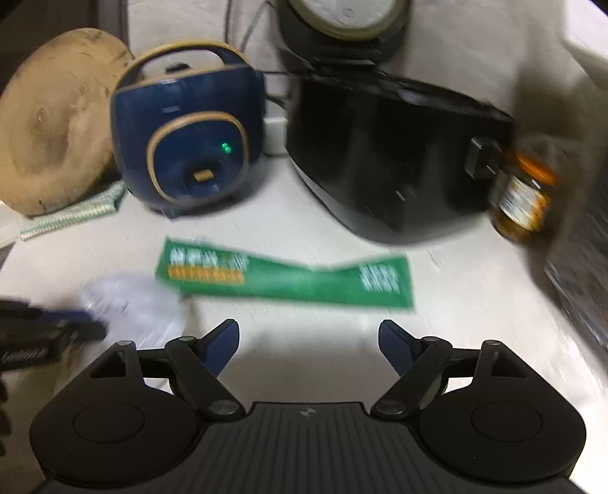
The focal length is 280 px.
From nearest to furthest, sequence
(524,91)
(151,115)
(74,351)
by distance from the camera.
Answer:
(74,351)
(151,115)
(524,91)

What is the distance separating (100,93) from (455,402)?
52.0cm

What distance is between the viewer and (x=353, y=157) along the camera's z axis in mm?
264

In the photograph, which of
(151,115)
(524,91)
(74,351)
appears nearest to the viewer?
(74,351)

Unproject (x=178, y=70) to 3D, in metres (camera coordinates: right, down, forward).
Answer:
(-0.179, -0.258, 0.301)

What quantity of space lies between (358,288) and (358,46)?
1.361 feet

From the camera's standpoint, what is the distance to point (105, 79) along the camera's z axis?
0.290m

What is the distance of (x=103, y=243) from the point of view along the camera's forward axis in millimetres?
303

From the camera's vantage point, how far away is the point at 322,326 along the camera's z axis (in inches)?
8.82

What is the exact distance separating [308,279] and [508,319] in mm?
201

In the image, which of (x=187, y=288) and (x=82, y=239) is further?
(x=82, y=239)

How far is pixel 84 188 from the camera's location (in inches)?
13.91

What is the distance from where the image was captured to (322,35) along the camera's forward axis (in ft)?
1.148

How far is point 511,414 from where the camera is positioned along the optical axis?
0.044m

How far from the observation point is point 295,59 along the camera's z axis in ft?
1.293

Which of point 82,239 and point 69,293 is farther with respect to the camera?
point 82,239

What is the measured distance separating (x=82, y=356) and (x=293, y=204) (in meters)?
0.304

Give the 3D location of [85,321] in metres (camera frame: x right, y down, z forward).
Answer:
(-0.186, 0.054, 0.179)

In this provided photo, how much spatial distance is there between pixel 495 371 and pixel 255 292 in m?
0.182

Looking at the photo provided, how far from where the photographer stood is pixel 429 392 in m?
0.064

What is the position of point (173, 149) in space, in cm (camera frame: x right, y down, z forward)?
(-13.7, -11.0, 25.3)

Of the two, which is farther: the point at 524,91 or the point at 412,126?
the point at 524,91

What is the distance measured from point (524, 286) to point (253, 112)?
377mm
